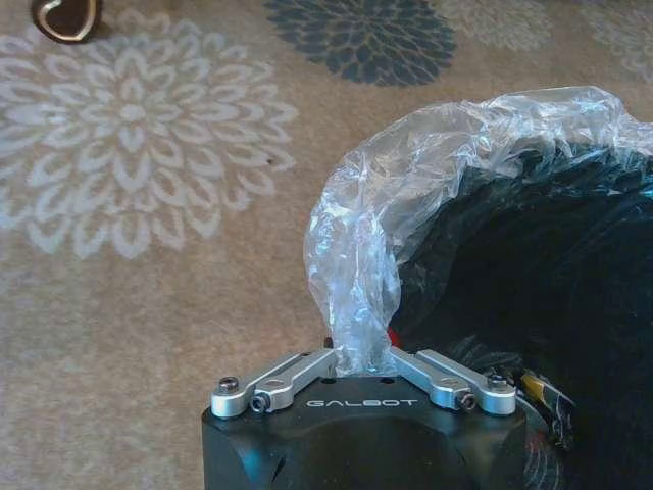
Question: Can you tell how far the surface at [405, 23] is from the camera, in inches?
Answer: 31.5

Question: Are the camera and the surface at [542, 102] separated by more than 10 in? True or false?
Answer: false

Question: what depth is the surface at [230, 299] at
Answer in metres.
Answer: 0.452

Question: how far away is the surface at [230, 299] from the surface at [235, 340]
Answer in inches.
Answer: 1.9

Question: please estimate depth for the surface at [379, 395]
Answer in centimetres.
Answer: 12.8

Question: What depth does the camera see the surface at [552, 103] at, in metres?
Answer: 0.191

